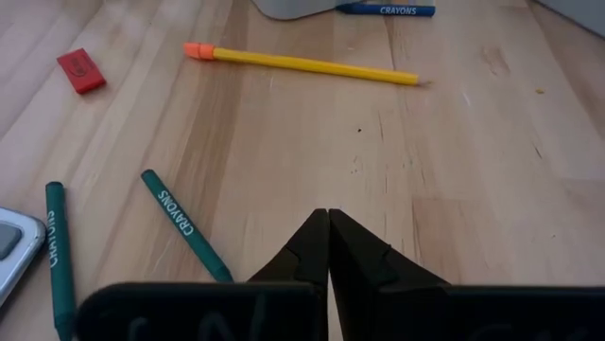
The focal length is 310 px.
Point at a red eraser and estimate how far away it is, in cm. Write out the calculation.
Position in the image: (80, 70)
Endpoints: (68, 79), (94, 63)
Size in the image = √((94 - 68)² + (79 - 63)²) = 31 px
Real size ≈ 2.0 cm
Distance = focal length · real size / size in the image = 310 · 2.0 / 31 = 20.0 cm
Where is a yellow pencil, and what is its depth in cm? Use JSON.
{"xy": [302, 64], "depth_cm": 22.8}
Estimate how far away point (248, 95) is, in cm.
21.7
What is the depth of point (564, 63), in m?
0.245
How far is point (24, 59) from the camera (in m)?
0.232
